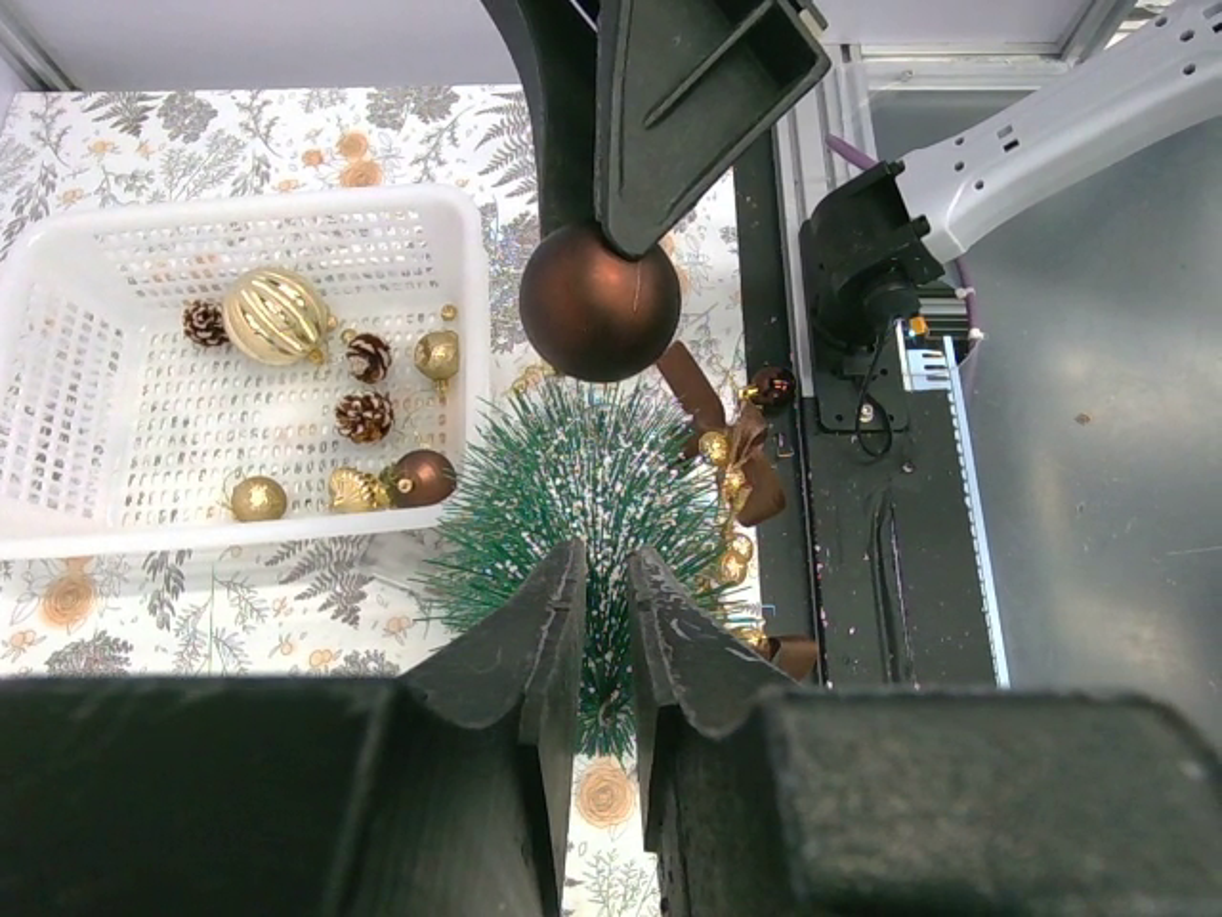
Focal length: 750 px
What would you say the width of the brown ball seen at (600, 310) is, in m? 0.046m
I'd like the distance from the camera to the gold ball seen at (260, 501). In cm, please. 54.3cm
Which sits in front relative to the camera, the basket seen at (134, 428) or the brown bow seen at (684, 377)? the brown bow
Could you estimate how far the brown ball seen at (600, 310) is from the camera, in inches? 7.9in
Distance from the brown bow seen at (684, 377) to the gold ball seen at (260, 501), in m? 0.340m
